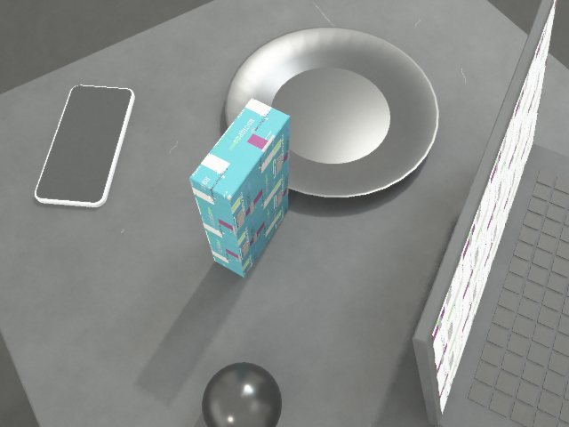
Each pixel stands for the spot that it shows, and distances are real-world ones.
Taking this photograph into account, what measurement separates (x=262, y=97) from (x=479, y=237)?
33.1 centimetres

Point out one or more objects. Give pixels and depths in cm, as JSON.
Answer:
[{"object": "plate", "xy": [341, 108], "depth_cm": 60.8}, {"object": "box", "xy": [244, 186], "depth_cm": 38.6}]

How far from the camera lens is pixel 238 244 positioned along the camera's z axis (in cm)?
44.3

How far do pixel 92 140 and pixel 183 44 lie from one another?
17.9 centimetres

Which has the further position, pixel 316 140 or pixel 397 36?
pixel 397 36

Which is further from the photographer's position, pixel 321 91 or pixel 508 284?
pixel 321 91

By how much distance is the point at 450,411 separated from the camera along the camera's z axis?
1.473 feet

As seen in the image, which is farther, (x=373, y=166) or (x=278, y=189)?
(x=373, y=166)

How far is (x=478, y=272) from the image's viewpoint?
41.9 cm

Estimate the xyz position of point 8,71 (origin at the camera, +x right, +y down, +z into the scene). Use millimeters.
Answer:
(-845, -434, 1577)

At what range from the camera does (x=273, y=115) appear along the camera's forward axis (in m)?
0.404

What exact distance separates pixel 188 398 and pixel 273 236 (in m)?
0.178

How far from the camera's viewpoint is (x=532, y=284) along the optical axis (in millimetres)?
501

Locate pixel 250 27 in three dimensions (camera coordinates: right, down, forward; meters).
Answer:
(-0.045, -0.243, 0.673)

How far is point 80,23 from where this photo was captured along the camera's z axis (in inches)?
65.75

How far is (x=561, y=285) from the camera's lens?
1.644 feet

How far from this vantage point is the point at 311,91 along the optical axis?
620 millimetres

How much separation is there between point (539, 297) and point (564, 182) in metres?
0.140
